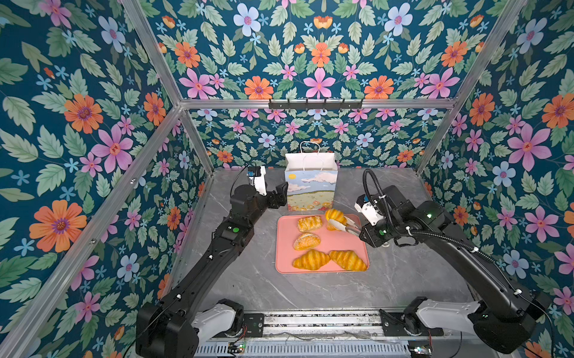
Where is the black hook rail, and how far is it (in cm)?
(307, 105), 94.0 cm
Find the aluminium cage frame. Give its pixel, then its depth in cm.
(62, 276), 48.5 cm
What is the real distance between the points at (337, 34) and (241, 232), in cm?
73.0
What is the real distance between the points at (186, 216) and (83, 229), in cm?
50.2
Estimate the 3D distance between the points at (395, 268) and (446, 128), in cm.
69.0
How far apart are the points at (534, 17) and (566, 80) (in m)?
0.245
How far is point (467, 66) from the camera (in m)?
0.845
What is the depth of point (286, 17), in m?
0.717
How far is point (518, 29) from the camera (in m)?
0.693
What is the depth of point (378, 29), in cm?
74.3
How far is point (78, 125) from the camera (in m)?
0.554
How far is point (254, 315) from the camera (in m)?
0.789
